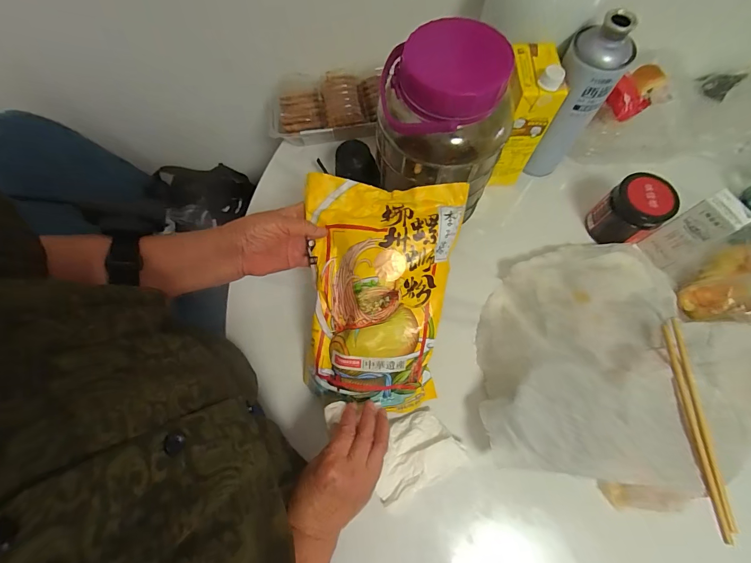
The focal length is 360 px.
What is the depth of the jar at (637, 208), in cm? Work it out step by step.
Opposite edges: (591, 238), (669, 182)
Real size ≈ 14.6 cm
Size in pixels = √((669 - 591)² + (238 - 182)²) = 96 px
Distance = focal length × real size / size in pixels = 360 × 14.6 / 96 = 54.8 cm
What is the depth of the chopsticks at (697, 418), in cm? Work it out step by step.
Opposite edges: (666, 321), (729, 545)
Real size ≈ 27.4 cm
Size in pixels = √((729 - 666)² + (545 - 321)²) = 233 px
Distance = focal length × real size / size in pixels = 360 × 27.4 / 233 = 42.3 cm
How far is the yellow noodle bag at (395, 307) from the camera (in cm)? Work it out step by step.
Opposite edges: (387, 191), (387, 412)
Real size ≈ 27.0 cm
Size in pixels = 412 - 191 = 221 px
Distance = focal length × real size / size in pixels = 360 × 27.0 / 221 = 44.0 cm
